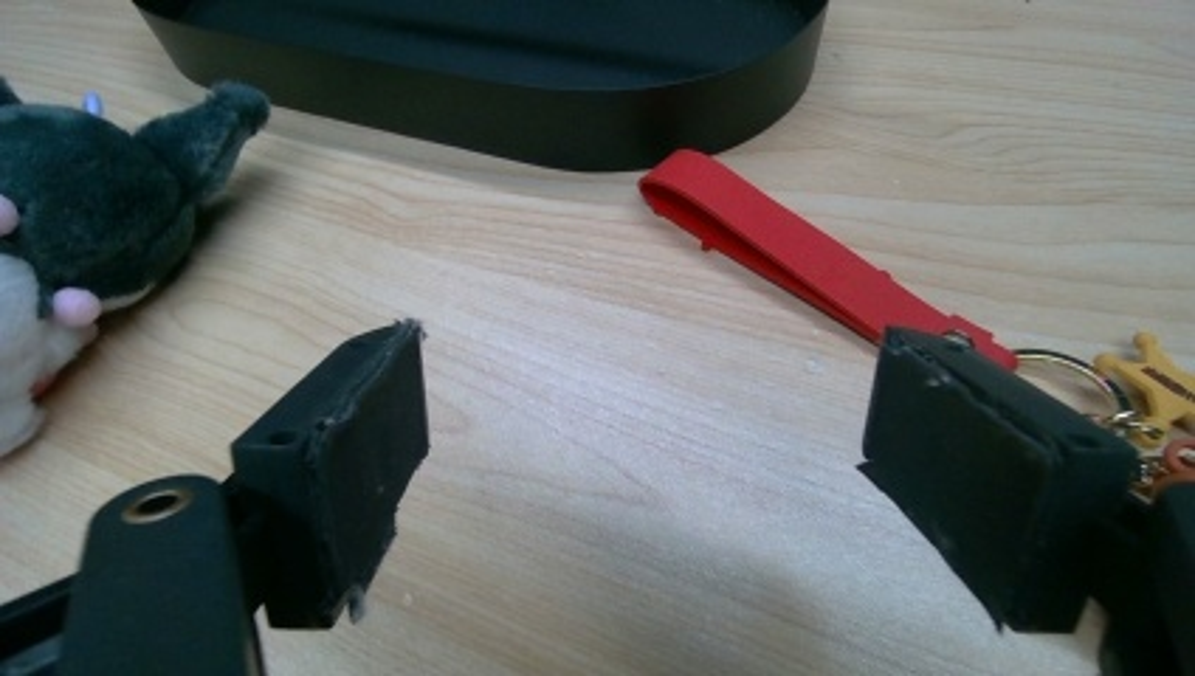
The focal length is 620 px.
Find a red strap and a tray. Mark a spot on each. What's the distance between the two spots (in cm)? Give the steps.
Red strap: at (694, 190), depth: about 17.3 cm
Tray: at (666, 99), depth: about 18.0 cm
Gap in the image plane: about 2.9 cm
Depth gap = 18.0 - 17.3 = 0.7 cm
Distance = sqrt(gap in the image plane^2 + depth gap^2) = sqrt(2.9^2 + 0.7^2) = 3.0 cm
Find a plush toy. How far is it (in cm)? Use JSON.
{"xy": [105, 190], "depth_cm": 15.9}
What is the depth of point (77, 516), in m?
0.142
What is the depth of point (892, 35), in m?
0.238
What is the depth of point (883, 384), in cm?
9.1
